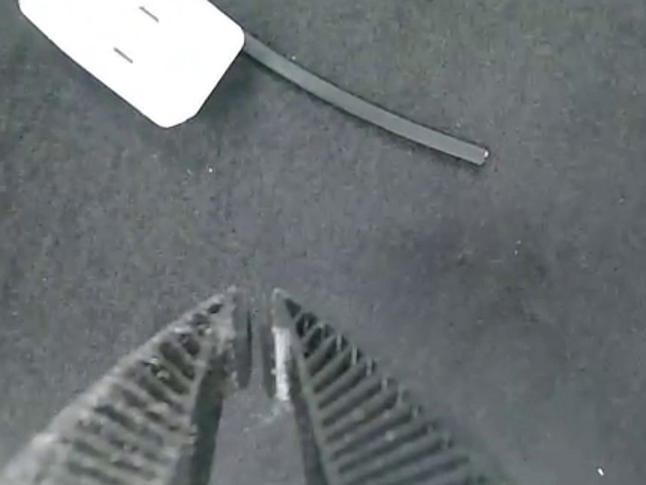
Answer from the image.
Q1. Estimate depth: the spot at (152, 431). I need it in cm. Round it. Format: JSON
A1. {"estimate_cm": 9}

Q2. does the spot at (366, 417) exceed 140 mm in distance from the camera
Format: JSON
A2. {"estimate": false}

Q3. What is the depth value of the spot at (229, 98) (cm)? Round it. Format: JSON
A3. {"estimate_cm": 19}

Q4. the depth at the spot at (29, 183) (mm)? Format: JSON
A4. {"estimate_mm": 180}

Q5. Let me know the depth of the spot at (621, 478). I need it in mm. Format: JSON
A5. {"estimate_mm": 219}

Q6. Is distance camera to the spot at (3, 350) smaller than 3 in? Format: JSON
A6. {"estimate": false}

